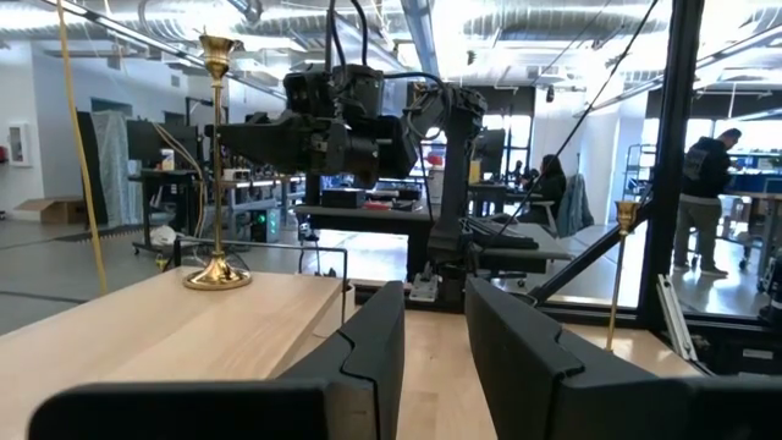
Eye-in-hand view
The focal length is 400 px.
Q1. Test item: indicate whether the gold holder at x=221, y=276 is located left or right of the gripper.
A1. left

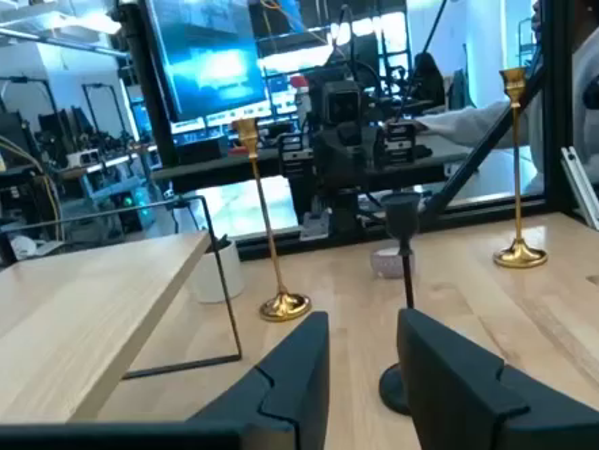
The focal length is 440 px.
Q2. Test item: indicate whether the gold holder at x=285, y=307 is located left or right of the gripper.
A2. left

